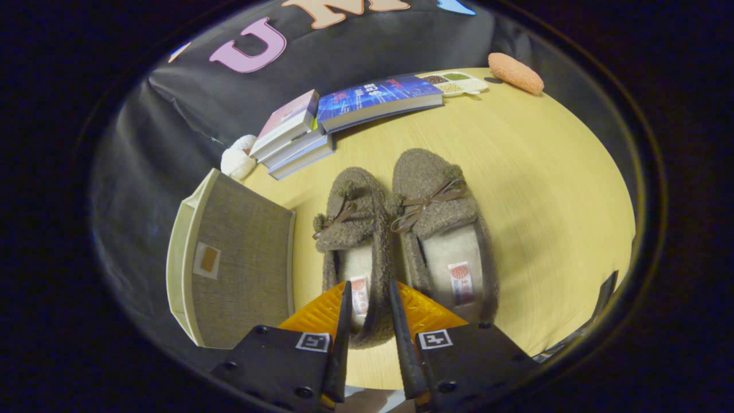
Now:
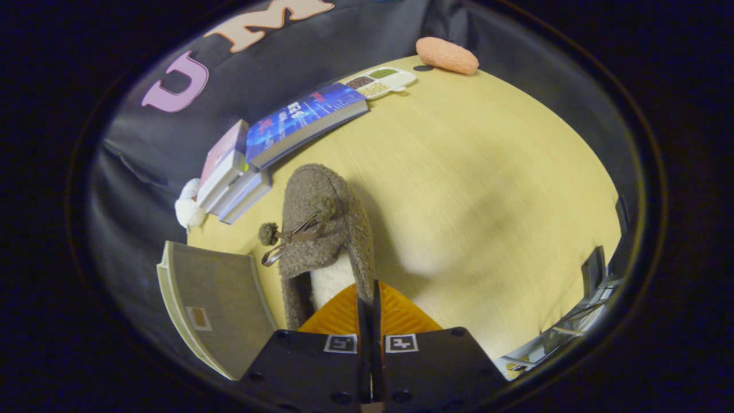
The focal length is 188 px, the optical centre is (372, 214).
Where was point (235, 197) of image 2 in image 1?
[294, 153]
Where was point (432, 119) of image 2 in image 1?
[500, 123]
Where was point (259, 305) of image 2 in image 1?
[283, 263]
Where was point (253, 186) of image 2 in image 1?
[316, 147]
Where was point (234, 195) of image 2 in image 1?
[294, 151]
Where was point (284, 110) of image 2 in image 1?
[360, 88]
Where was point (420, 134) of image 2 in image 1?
[490, 133]
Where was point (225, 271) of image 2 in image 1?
[262, 218]
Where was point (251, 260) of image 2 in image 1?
[292, 216]
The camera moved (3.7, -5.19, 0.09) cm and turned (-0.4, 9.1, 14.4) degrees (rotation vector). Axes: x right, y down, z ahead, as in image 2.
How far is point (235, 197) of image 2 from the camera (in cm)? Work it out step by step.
Same point in image 1: (294, 153)
Lens distortion: too large to triangulate
Estimated depth ≈ 31.8 cm
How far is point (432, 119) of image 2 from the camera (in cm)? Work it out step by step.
Same point in image 1: (500, 123)
Lens distortion: too large to triangulate
Estimated depth ≈ 27.1 cm
